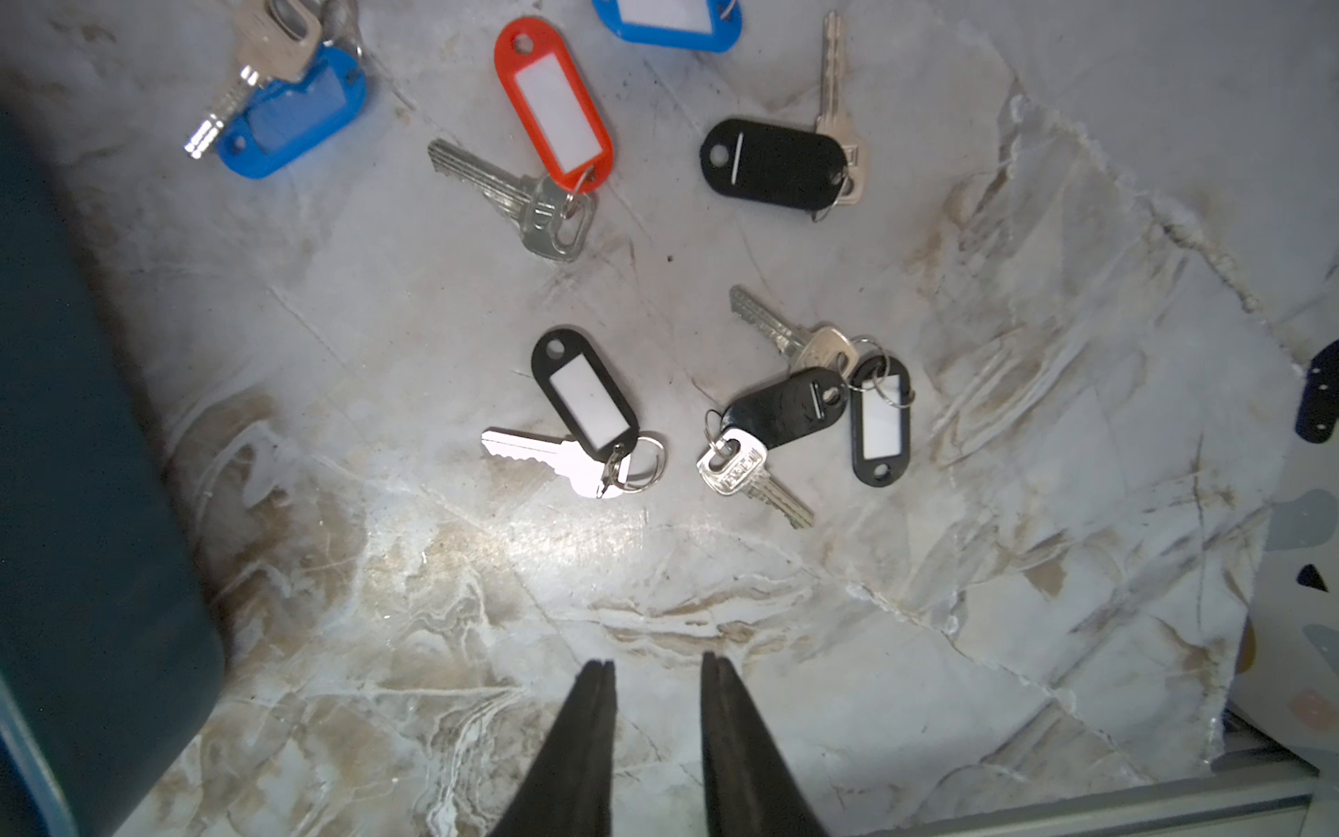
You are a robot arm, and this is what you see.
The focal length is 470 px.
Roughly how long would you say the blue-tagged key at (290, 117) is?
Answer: 4.8 cm, roughly.
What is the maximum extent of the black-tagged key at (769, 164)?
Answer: 4.8 cm or so.
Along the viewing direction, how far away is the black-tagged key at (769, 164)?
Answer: Around 15.2 cm.
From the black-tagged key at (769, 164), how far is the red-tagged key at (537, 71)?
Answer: Estimated: 7.6 cm.
